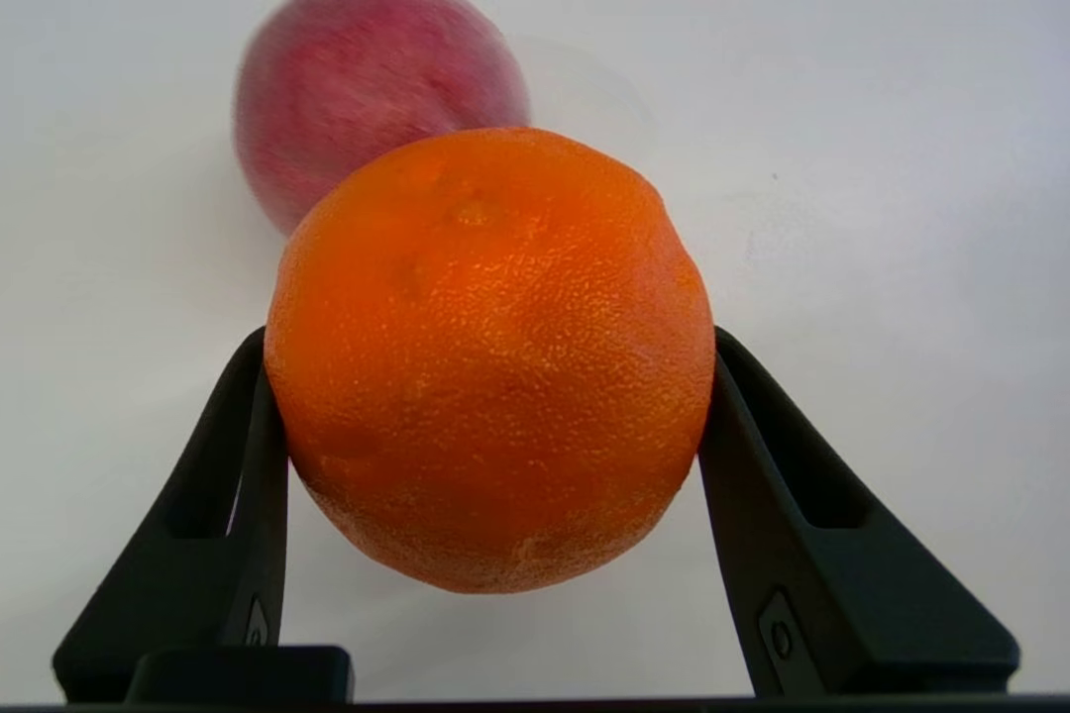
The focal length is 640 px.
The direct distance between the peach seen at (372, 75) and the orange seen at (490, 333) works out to eight centimetres.
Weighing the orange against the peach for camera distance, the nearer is the orange.
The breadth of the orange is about six centimetres.
